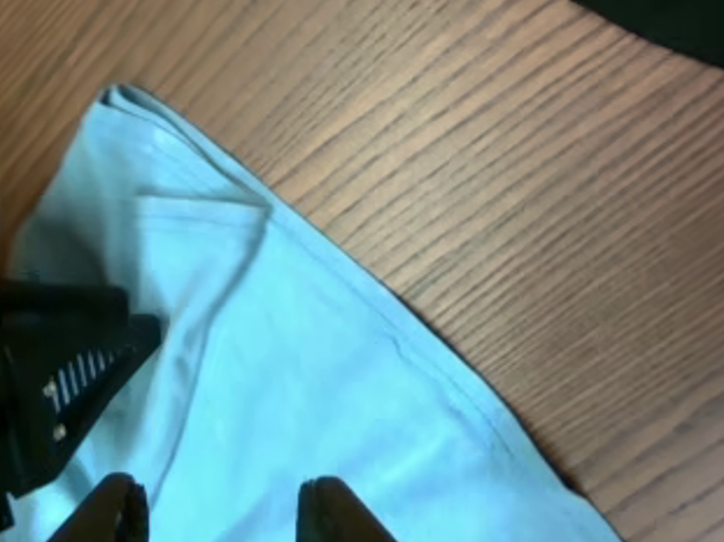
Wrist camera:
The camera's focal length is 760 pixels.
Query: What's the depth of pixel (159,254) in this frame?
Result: I'd say 337 mm.
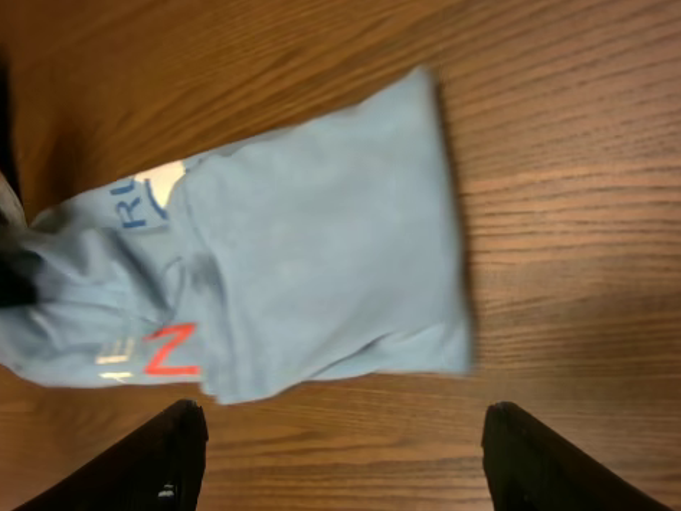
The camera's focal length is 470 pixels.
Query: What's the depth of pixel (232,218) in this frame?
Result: I'd say 354 mm.
